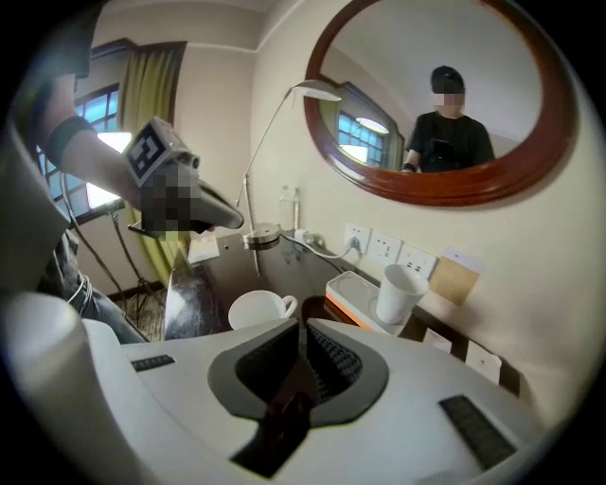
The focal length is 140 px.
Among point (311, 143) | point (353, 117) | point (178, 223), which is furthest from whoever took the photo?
point (311, 143)

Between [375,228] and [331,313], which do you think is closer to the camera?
[331,313]

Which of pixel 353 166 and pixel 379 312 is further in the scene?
pixel 353 166

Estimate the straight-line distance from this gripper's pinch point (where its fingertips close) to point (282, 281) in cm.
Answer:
29.8

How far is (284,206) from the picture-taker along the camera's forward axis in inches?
26.59

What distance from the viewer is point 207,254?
0.473 metres

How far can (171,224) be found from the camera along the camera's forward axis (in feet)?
0.455

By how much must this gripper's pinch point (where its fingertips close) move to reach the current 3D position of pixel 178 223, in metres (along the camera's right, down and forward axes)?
(-0.152, -0.080, 0.037)

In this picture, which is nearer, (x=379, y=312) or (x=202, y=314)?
(x=379, y=312)

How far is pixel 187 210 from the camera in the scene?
139mm

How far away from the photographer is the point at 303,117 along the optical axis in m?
0.497

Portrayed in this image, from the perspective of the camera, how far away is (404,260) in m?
0.325

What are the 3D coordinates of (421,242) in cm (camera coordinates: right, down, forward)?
(27.9, -0.6, 28.5)

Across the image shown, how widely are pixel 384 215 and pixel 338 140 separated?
10.97 inches

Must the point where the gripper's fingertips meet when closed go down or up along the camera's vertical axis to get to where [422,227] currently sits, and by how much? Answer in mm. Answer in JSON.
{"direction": "up", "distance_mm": 93}

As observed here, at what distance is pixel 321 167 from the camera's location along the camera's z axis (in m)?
0.498

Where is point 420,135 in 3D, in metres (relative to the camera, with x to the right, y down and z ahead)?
(0.254, -0.238, 0.215)

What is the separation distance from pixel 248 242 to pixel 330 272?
1.205ft

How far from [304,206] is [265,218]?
0.492 m

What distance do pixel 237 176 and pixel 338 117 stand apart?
0.952m

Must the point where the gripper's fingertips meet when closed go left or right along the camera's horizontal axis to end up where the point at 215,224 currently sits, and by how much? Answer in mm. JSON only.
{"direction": "left", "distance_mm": 117}

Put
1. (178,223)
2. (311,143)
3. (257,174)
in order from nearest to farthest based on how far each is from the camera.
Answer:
(178,223) → (311,143) → (257,174)

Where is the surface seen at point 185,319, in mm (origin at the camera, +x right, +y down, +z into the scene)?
(-275, 173, 249)

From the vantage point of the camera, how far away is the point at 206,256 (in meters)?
0.469

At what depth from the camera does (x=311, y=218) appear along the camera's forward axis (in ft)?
2.013

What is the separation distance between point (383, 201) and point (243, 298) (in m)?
0.394

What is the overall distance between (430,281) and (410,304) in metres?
0.158
